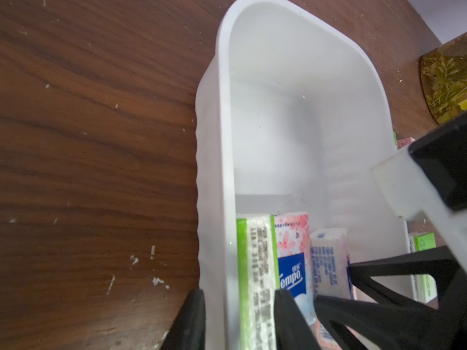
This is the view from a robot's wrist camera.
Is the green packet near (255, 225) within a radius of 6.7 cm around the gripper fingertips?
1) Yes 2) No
1)
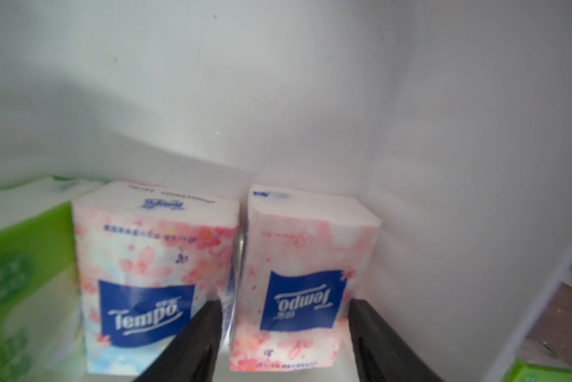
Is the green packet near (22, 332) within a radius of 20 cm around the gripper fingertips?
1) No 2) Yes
2)
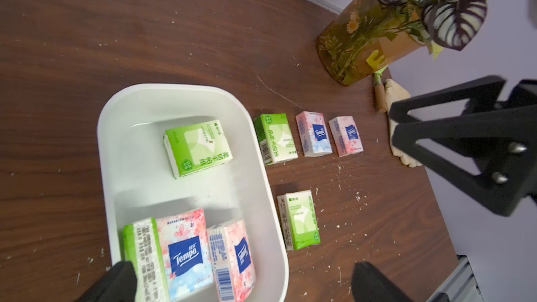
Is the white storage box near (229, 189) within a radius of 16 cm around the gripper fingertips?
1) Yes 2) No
2)
